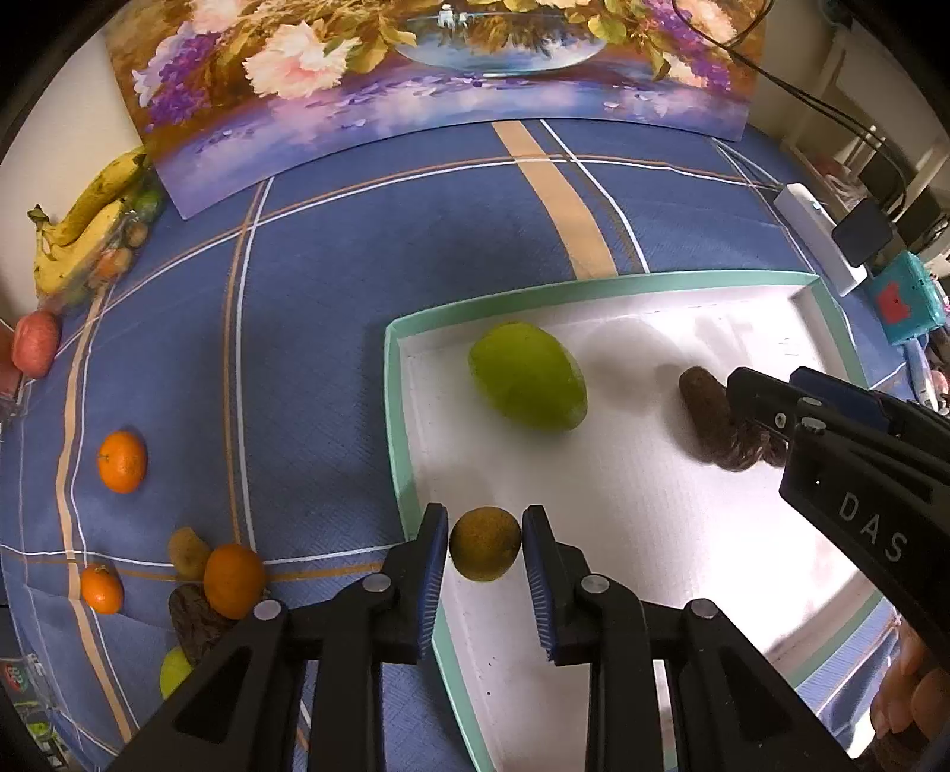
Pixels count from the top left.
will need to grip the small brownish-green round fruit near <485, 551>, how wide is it Somewhere near 2.3 centimeters.
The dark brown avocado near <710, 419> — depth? Estimated at 14.0 centimeters.
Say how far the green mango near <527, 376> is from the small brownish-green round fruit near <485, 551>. Close to 6.5 centimeters.
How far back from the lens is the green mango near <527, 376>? 13.5 centimeters from the camera.
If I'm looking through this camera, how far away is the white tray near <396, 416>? Around 13.8 centimeters.
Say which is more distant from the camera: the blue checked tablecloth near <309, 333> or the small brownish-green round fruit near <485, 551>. The blue checked tablecloth is deeper.
